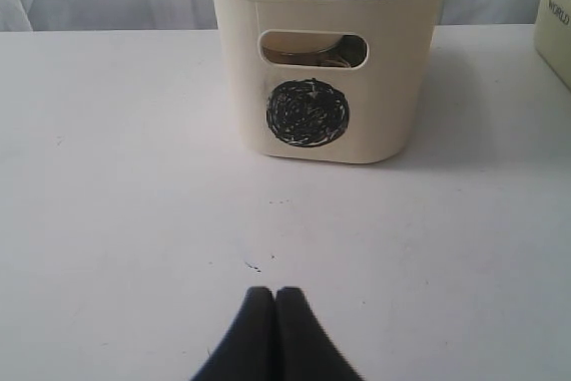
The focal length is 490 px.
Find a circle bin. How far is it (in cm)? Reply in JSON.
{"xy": [348, 115], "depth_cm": 38.4}
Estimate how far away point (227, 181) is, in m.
0.413
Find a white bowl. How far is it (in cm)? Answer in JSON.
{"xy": [288, 42], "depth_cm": 37.4}
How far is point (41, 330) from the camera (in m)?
0.303
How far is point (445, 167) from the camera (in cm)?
41.4
